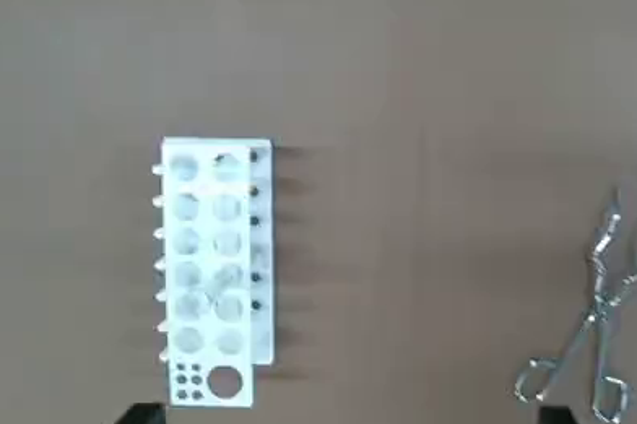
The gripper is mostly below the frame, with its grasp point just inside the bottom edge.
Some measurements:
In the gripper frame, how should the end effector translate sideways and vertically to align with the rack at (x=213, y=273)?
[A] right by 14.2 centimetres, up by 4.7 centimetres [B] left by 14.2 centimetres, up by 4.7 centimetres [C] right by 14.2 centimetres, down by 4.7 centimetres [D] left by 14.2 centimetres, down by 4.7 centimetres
[D]
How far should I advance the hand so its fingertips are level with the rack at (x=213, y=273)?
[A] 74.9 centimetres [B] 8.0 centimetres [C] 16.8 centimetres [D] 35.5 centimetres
[D]
